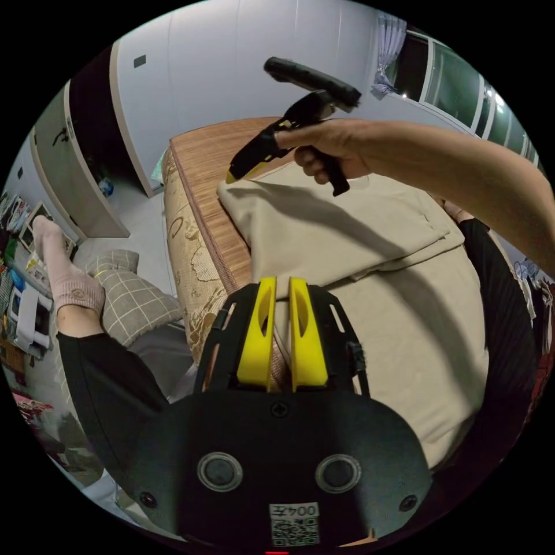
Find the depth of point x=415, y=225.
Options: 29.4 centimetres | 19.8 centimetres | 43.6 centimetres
29.4 centimetres
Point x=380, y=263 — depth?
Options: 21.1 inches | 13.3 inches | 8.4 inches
8.4 inches
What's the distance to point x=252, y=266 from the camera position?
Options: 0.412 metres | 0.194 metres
0.194 metres
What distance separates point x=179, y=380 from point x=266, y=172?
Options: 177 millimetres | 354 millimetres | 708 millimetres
708 millimetres
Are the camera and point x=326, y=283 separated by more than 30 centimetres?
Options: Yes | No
No
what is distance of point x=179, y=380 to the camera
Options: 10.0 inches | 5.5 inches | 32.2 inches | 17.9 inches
17.9 inches
